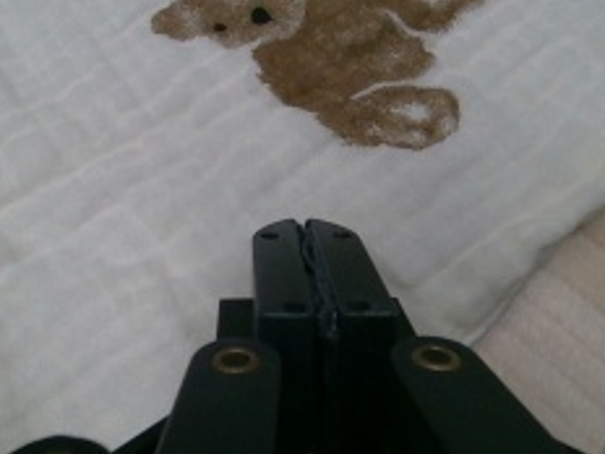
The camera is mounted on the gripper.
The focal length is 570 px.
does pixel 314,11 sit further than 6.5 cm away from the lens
Yep
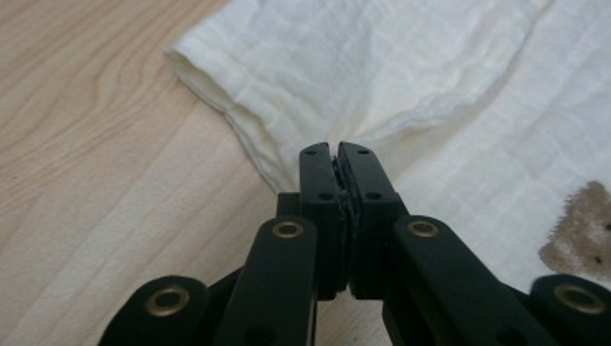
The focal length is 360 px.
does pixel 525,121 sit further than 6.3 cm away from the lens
Yep
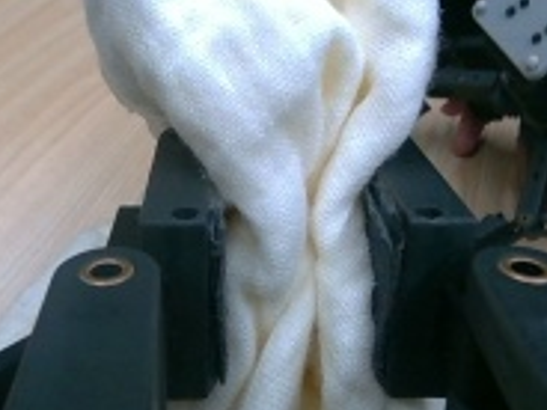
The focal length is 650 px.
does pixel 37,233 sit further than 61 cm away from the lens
Nope
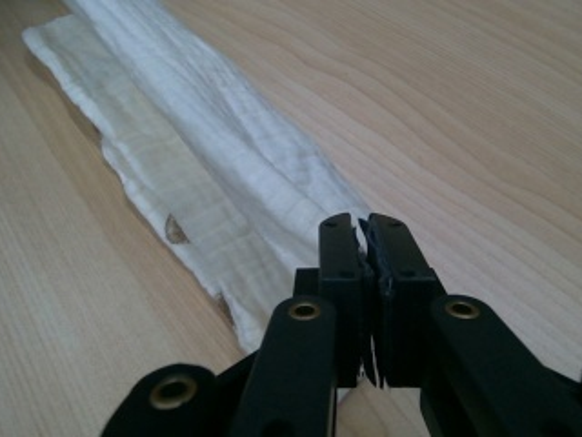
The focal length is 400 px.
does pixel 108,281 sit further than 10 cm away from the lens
Yep
